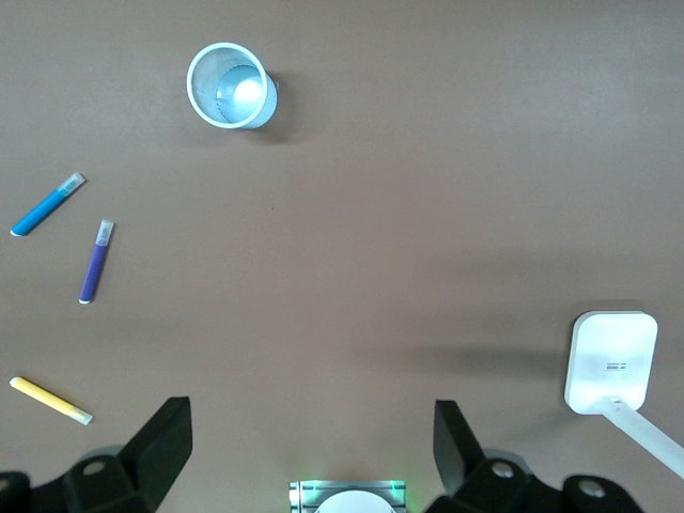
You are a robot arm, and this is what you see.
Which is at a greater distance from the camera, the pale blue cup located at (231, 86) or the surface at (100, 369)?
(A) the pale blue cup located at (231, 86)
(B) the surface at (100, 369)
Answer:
(B) the surface at (100, 369)
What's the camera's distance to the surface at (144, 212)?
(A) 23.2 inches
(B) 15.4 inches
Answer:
(A) 23.2 inches
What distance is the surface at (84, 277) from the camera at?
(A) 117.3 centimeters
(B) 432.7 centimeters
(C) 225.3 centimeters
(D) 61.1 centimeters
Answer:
(D) 61.1 centimeters
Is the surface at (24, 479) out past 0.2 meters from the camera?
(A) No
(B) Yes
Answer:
(A) No
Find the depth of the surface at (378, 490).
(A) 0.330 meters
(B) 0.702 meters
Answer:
(B) 0.702 meters
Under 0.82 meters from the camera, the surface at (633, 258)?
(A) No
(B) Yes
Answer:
(B) Yes
